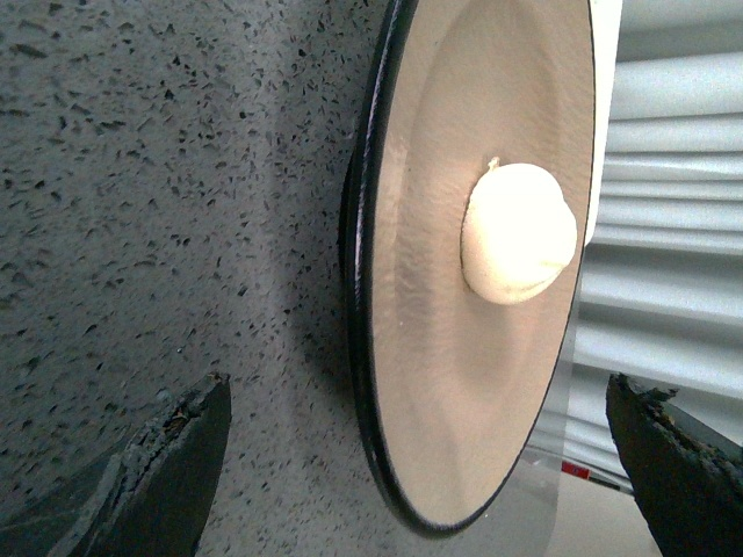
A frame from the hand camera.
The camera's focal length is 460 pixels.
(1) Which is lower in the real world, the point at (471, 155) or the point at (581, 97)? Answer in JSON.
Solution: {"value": "point at (471, 155)"}
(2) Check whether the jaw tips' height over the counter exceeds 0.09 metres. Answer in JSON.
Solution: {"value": false}
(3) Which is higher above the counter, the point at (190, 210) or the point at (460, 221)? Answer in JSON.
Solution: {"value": "point at (460, 221)"}
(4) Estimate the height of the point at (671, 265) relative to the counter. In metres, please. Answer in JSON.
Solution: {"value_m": 0.094}
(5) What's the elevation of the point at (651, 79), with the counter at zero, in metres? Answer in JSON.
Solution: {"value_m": 0.048}
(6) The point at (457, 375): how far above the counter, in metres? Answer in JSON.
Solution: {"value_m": 0.025}
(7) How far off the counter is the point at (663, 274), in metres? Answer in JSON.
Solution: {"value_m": 0.086}
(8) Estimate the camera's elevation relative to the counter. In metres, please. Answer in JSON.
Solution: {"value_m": 0.095}
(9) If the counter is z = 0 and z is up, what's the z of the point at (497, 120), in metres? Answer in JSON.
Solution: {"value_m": 0.024}
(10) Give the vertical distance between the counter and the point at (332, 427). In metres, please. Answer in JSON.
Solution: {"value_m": 0.000}
